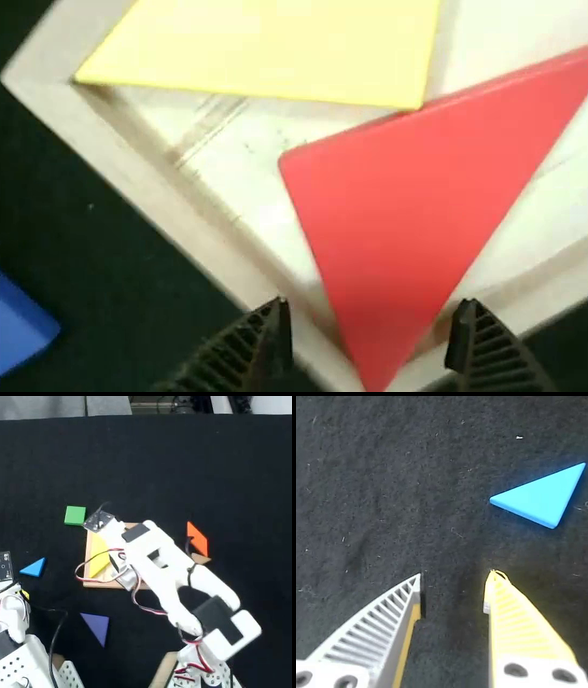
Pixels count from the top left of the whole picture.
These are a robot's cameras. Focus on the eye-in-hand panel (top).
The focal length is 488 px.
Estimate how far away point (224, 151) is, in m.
0.11
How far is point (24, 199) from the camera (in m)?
0.12
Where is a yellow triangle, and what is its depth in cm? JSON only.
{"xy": [274, 49], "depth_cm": 9.8}
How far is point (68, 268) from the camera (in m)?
0.13
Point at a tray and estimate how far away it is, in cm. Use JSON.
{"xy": [146, 139], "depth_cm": 11.2}
